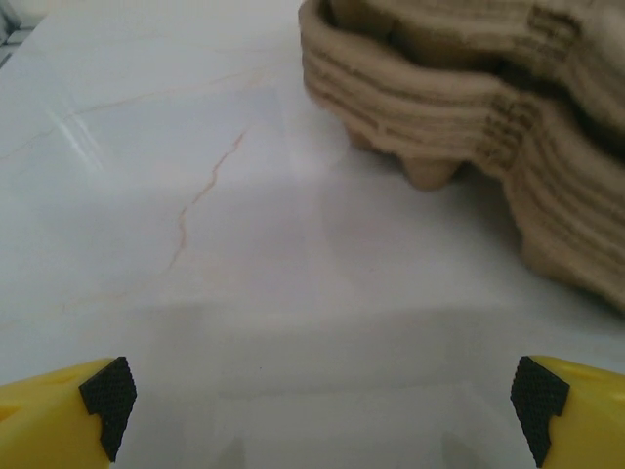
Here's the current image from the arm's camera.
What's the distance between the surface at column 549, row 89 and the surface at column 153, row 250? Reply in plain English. The distance is about 166 millimetres.
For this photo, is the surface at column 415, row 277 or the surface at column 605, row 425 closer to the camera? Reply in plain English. The surface at column 605, row 425 is the nearer one.
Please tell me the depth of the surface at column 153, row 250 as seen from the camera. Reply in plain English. Its depth is about 179 millimetres.
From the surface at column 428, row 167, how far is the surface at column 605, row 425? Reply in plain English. I'd say 118 millimetres.
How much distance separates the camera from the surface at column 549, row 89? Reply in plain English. About 107 millimetres from the camera.
